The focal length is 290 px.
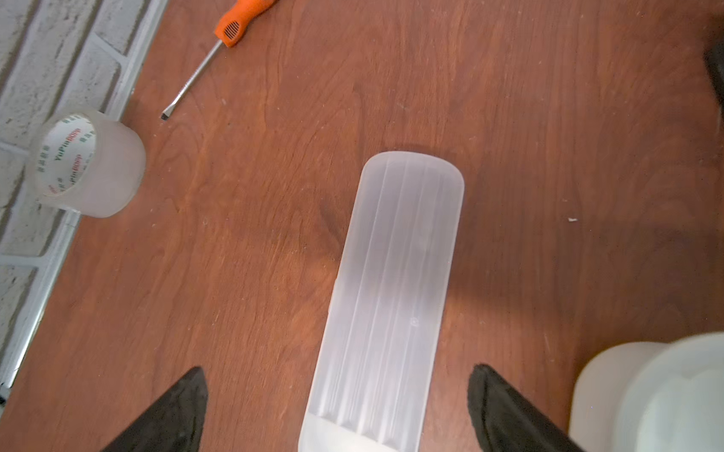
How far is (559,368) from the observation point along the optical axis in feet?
0.640

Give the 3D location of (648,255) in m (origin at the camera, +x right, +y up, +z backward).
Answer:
(0.184, -0.017, -0.201)

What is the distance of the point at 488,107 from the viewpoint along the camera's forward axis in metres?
0.239

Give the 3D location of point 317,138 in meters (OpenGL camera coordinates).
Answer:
(-0.041, 0.074, -0.255)

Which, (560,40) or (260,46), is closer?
(560,40)

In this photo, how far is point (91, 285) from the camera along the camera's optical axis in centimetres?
26.0

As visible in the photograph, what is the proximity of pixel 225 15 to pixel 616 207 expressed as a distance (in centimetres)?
37.8

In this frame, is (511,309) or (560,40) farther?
(560,40)

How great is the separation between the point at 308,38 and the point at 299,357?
276 mm

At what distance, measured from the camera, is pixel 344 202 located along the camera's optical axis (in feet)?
0.787

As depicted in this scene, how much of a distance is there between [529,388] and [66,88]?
0.568 m

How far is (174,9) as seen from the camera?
314 mm

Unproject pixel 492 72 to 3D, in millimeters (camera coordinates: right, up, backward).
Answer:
(107, 119, -245)

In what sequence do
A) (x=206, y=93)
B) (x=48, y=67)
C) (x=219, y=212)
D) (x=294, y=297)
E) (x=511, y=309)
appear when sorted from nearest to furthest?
(x=511, y=309)
(x=294, y=297)
(x=219, y=212)
(x=206, y=93)
(x=48, y=67)

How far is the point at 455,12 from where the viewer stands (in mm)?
262

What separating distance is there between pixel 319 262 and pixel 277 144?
0.366 feet

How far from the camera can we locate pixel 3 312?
307 mm

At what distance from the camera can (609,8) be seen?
0.788 ft

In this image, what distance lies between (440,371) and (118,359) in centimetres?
27.2

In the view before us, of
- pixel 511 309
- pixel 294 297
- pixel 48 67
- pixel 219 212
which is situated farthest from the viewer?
pixel 48 67

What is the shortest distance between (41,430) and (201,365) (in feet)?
0.552

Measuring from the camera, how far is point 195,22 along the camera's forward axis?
30.6cm
